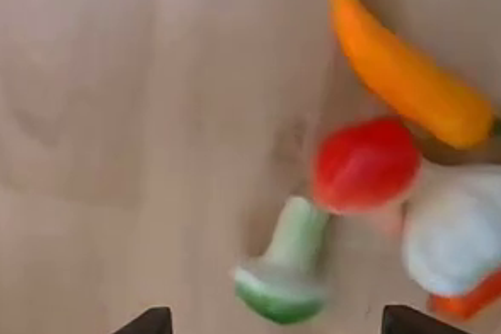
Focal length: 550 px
To nest the garlic bulb at 471,224 onto the tomato at 365,164, which horizontal direction must the garlic bulb at 471,224 move as the camera sees it: left or right?
Answer: Left.
With the camera turned upside down around its lens axis, which side of the green-stemmed mushroom at 288,271 would the garlic bulb at 471,224 be on, left or right?
Answer: Left.
Moving a pointer rightward across the image, is the tomato at 365,164 reached after the green-stemmed mushroom at 288,271?
Answer: Yes.
